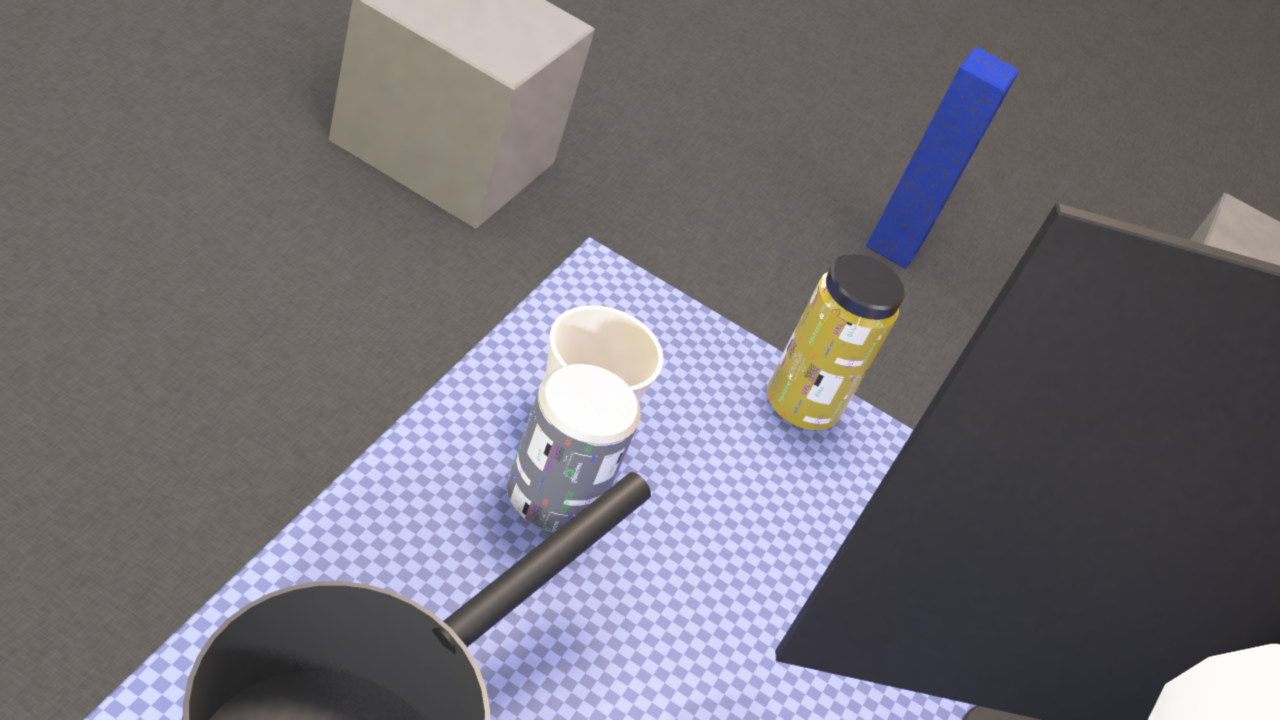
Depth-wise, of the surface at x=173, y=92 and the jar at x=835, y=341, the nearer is the jar at x=835, y=341.
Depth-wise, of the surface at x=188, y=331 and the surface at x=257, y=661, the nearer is the surface at x=257, y=661.
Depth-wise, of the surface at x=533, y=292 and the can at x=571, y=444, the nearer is the can at x=571, y=444.
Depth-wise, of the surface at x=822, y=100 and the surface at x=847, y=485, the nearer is the surface at x=847, y=485.
